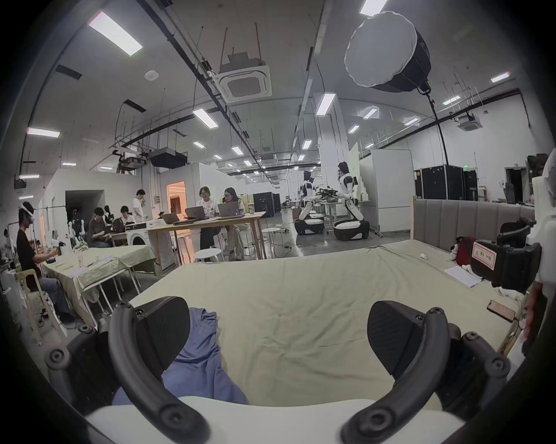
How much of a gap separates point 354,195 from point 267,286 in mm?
2952

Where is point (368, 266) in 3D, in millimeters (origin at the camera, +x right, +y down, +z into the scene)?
(525, 255, 854)

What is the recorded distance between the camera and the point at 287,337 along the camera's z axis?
0.441m

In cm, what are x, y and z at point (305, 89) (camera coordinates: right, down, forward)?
(77.5, -390.3, 375.0)

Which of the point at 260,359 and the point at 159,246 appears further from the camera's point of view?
the point at 159,246

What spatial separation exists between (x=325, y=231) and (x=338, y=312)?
3564mm

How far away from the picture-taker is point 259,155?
8.767m

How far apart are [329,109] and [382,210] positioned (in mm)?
4796

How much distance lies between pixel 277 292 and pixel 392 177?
332.3cm

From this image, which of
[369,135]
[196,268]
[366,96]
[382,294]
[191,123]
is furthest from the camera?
[369,135]

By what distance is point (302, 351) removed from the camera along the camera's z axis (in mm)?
374

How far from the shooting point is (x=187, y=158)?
21.348 ft

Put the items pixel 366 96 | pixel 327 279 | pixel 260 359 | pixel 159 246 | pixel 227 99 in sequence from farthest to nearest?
1. pixel 366 96
2. pixel 227 99
3. pixel 159 246
4. pixel 327 279
5. pixel 260 359

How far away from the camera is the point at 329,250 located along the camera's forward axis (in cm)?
263.5

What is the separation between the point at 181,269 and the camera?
1078 mm

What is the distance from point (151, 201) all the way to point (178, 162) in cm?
212.6

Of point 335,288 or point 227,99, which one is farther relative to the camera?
point 227,99

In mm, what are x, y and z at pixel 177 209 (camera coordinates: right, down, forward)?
(-4701, -628, 6770)

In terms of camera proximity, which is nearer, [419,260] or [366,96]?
[419,260]

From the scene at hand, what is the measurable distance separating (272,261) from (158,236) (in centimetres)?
204.8

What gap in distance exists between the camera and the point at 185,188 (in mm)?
6450

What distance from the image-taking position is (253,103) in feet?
17.805

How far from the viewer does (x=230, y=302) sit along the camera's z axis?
0.664 meters
